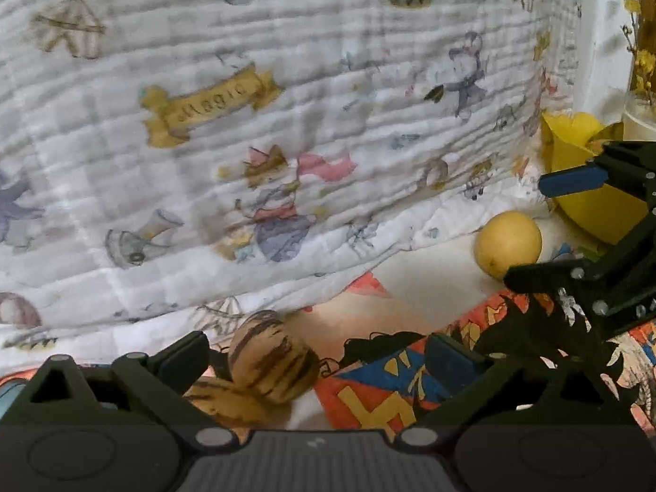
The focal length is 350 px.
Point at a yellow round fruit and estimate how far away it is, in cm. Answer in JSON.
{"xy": [508, 241], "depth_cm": 23.9}
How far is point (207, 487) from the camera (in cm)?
4.2
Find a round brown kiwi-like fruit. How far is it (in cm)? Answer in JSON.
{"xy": [270, 362], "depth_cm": 16.6}
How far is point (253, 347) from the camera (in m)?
0.171
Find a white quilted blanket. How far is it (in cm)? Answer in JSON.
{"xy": [189, 126], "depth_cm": 15.3}
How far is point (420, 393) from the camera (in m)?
0.190
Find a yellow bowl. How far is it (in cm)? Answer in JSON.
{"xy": [605, 211], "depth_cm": 25.9}
